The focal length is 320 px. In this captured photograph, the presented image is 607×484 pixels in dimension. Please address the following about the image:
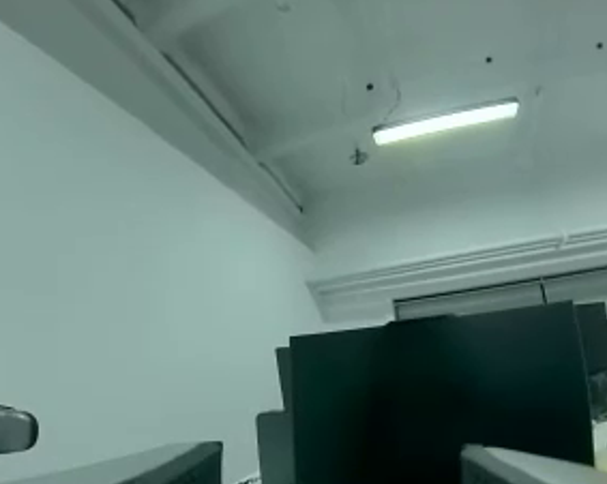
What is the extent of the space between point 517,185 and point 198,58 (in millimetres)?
3516

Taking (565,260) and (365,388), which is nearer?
(365,388)

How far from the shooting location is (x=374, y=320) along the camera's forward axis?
3.74 m

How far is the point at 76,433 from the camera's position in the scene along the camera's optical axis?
98.1 cm

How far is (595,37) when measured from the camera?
2028 mm

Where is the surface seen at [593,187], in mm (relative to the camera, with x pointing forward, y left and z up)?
(2900, -3241, 736)

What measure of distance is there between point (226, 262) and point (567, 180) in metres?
3.73

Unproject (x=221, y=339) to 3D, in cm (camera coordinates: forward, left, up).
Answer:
(200.7, 53.3, -61.8)

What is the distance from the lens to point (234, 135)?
3.09m

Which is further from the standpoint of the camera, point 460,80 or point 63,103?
point 460,80

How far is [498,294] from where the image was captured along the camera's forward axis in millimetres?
3394

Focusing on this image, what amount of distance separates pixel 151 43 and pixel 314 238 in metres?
2.81

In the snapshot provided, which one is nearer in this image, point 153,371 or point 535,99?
point 153,371

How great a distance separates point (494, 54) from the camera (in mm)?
2427

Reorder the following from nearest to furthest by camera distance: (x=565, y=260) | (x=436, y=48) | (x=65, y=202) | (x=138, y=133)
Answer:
(x=65, y=202), (x=138, y=133), (x=436, y=48), (x=565, y=260)

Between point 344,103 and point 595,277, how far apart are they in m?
3.43

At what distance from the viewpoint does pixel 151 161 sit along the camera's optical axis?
1844 millimetres

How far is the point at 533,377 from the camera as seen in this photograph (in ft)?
1.38

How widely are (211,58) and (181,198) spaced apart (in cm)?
141.0

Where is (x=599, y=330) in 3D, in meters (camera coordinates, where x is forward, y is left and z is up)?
(0.782, -0.957, -0.260)

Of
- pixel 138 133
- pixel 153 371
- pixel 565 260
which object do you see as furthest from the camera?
pixel 565 260

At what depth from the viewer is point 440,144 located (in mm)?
3428

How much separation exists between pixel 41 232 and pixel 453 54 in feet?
10.19
